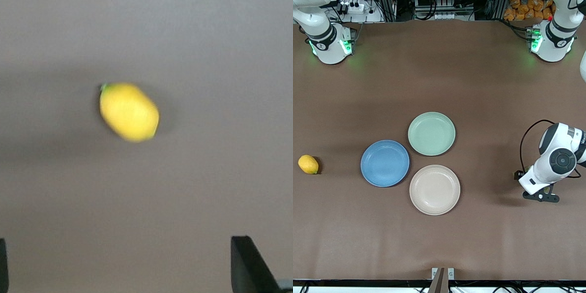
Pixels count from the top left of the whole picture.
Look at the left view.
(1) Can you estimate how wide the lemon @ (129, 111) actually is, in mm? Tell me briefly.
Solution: The span of the lemon @ (129, 111) from edge to edge is 79 millimeters.
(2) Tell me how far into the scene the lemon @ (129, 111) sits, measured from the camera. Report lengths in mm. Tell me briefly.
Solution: From the viewpoint of this photo, the lemon @ (129, 111) is 492 millimeters away.
